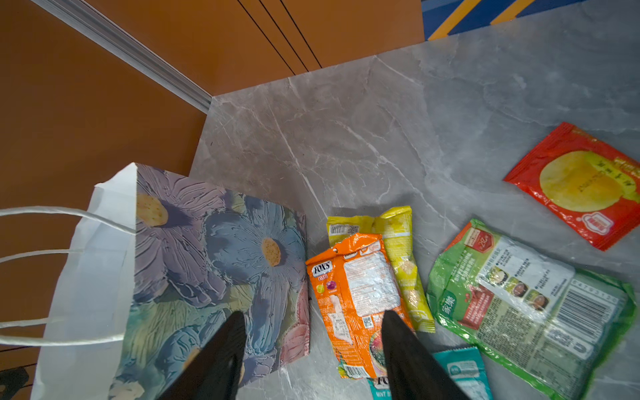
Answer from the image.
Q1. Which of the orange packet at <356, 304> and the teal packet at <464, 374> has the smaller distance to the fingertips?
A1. The orange packet

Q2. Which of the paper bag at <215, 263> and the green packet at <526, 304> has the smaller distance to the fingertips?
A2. The paper bag

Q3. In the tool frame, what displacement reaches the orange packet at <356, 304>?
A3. 5.3 cm right, 15.3 cm down, 13.3 cm forward

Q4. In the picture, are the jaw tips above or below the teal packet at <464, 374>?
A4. Above

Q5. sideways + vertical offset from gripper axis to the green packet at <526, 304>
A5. 22.2 cm right, 11.2 cm down

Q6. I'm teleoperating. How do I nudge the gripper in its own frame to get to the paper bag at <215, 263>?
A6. 9.6 cm left, 6.3 cm down, 10.3 cm forward

